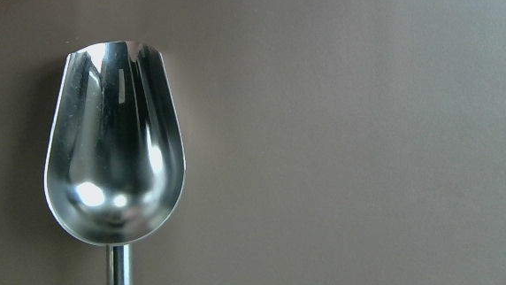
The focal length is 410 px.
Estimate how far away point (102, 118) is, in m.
0.293
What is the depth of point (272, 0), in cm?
32.2
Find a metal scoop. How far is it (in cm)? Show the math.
Pixel: (115, 169)
Edge pixels: (47, 158), (183, 181)
Span in pixels = √((183 − 47)² + (181 − 158)²) = 138 px
True span ≈ 9.6 cm
Depth = focal length × true span / span in pixels = 410 × 9.6 / 138 = 28.5 cm
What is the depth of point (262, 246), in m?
0.321
